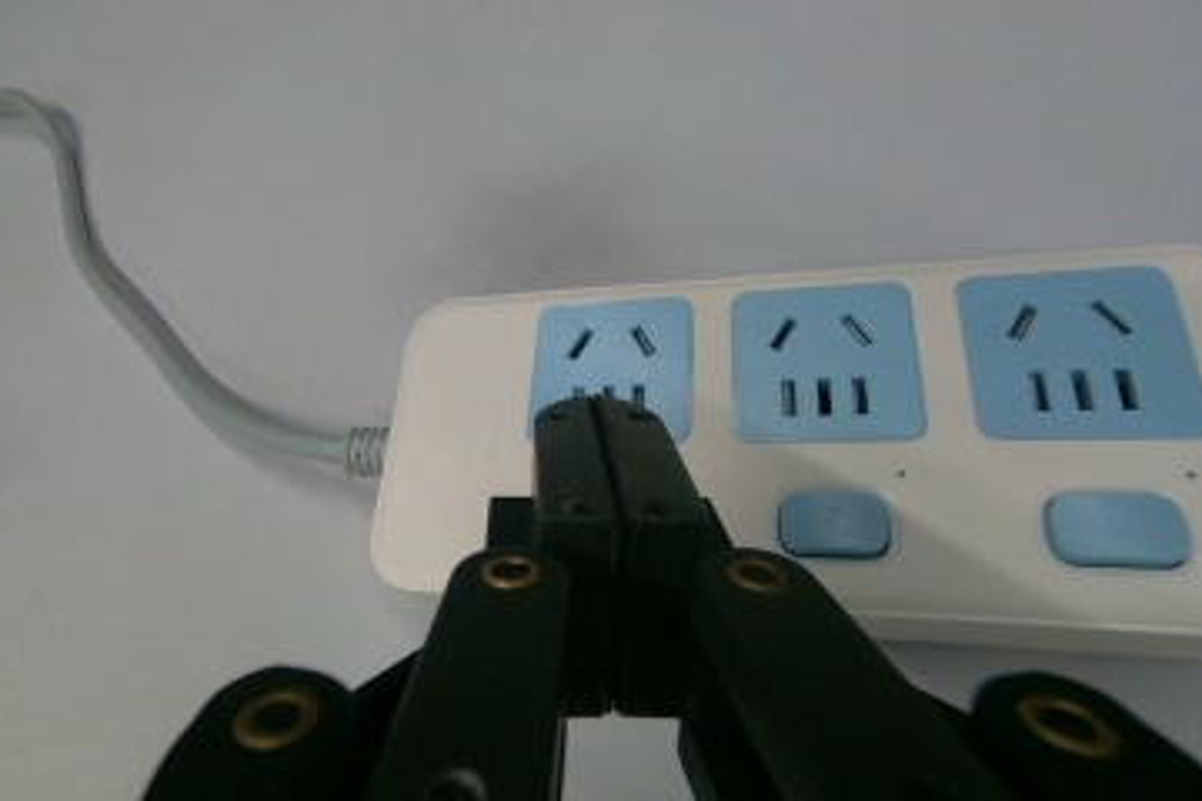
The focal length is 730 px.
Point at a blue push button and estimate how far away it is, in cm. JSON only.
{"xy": [1113, 528], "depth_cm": 11.5}
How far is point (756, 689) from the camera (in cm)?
5.5
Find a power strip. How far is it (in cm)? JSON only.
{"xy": [946, 435], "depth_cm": 12.8}
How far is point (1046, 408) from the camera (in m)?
0.126
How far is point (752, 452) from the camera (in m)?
0.137
